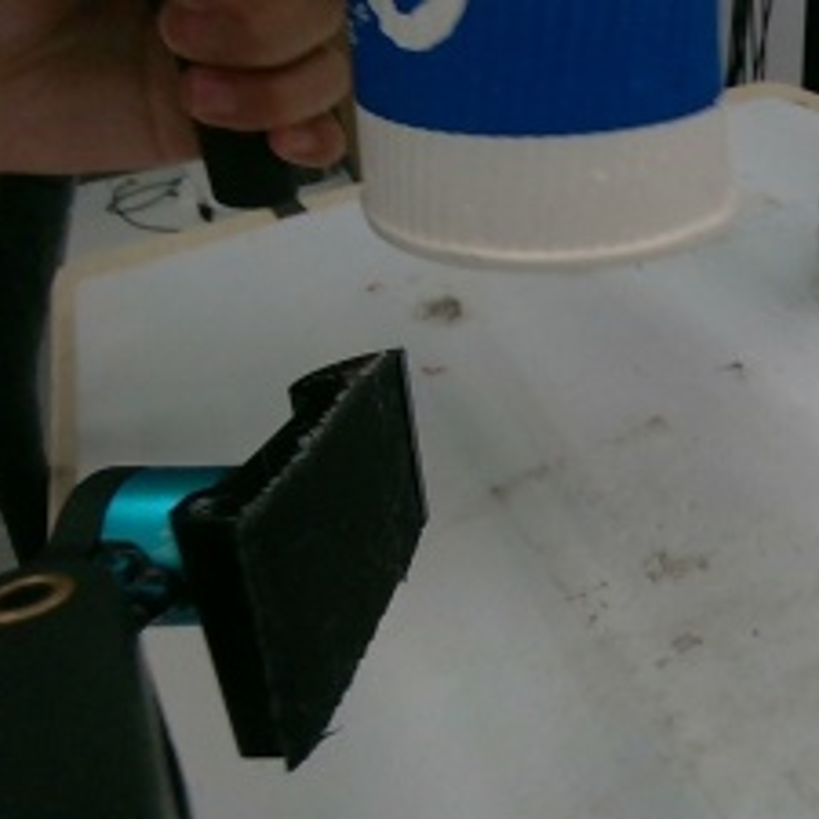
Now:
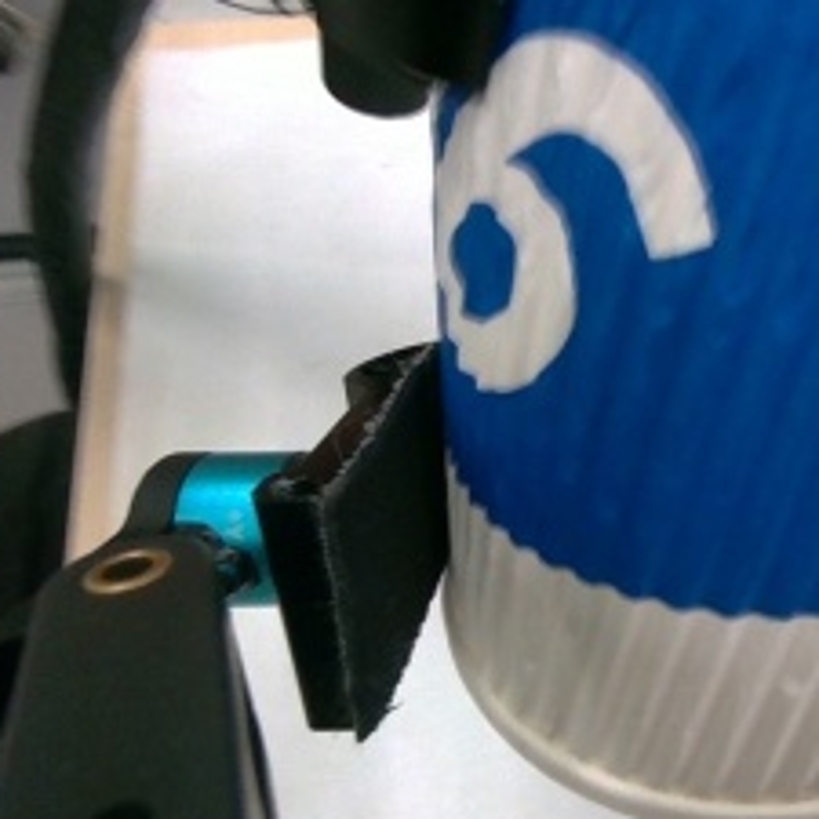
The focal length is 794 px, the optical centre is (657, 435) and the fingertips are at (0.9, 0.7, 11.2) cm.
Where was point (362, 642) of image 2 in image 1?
[291, 668]
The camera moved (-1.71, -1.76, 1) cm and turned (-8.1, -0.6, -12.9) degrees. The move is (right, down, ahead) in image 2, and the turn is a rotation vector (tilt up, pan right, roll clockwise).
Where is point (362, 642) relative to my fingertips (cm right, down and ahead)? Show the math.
Match in image 1: (291, 668)
Lens distortion: small
Without the rotation = (291, 668) rotated by (8.1, 0.6, 12.9) degrees = (280, 467)
Disparity in y = 467 - 642 = -175 px
Pixels from centre = 467 - 435 = 32 px
Depth = (focal length × move down - pixels from centre × move ahead) / disparity = (794 × (-1.76) - 32 × 1) / (-175) = (-1397.44 - 32) / (-175) = -1429.44 / (-175) = 8.2 cm
Right of the camera = (x - centre x) × depth / focal length = (362 - 657) × 8.2 / 794 = -3.0 cm
Down from the camera = (y - centre y) × depth / focal length = (642 - 435) × 8.2 / 794 = 2.1 cm
From the fingertips = (right, down, depth) - fingertips = (-3.0, 2.1, 8.2) - (0.9, 0.7, 11.2) = (-3.9, 1.4, -3.0) cm
Between the fingers? maybe
